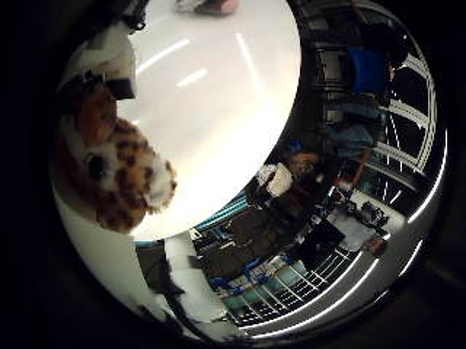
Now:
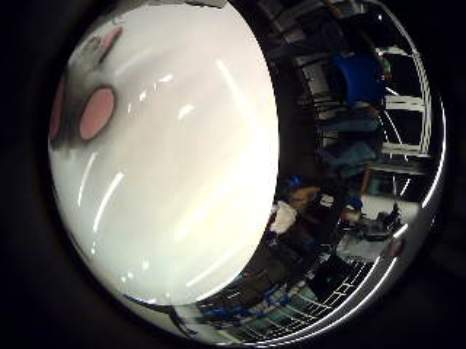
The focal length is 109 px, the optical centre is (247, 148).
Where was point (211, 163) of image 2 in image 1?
[269, 53]
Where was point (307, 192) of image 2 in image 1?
[306, 158]
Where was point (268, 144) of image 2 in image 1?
[294, 63]
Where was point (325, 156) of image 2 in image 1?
[326, 129]
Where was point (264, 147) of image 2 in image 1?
[292, 62]
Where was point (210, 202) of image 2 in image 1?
[264, 71]
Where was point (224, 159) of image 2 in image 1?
[275, 55]
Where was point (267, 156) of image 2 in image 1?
[293, 68]
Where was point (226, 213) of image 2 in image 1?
[270, 84]
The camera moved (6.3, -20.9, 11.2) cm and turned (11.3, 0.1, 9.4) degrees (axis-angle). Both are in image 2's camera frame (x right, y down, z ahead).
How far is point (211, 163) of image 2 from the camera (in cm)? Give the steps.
Same point in image 1: (269, 53)
Lens distortion: too large to triangulate
Depth by eye ≈ 13.3 cm
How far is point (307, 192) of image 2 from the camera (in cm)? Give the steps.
Same point in image 1: (306, 158)
Lens distortion: too large to triangulate
Depth by eye ≈ 87.4 cm
